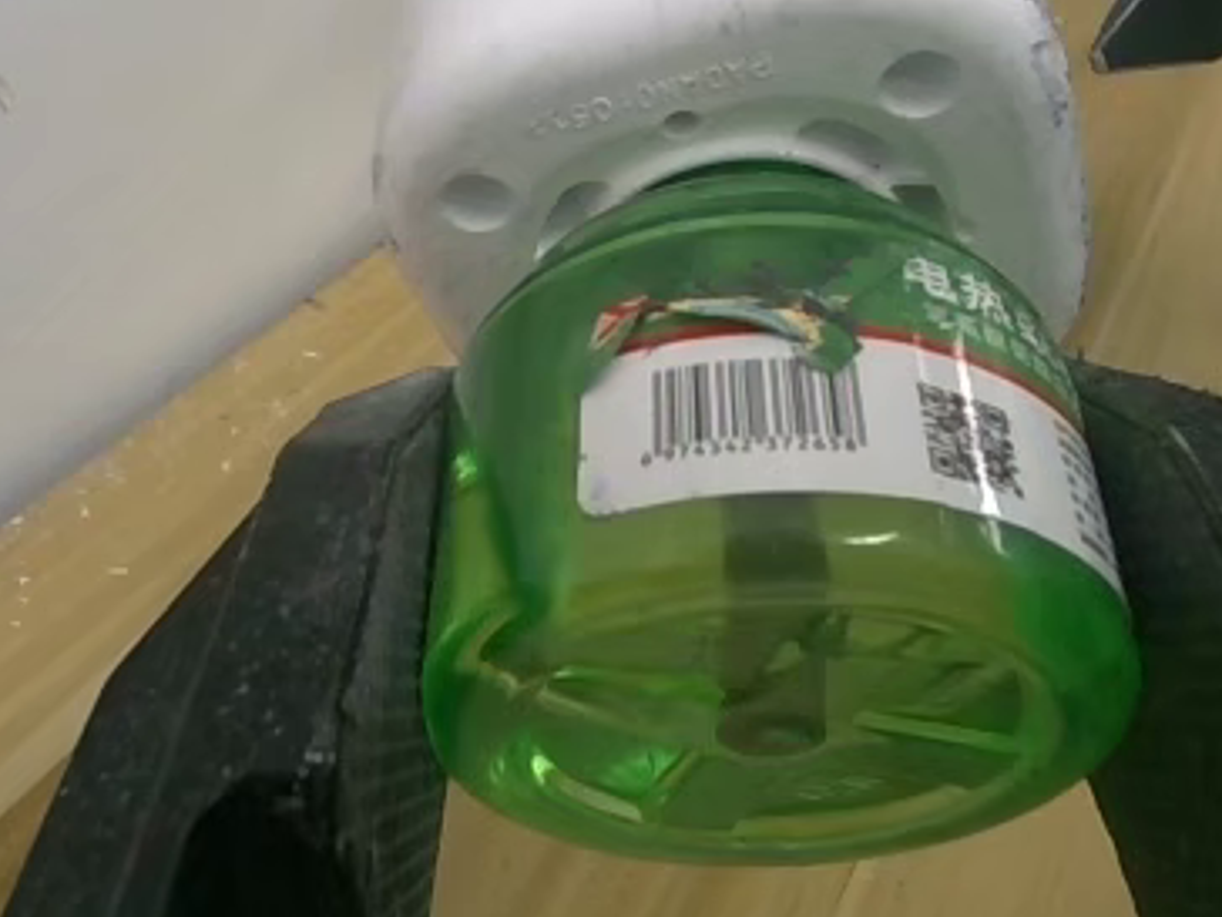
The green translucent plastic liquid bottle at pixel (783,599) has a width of 3.5 cm.
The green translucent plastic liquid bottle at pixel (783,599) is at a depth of 6.3 cm.
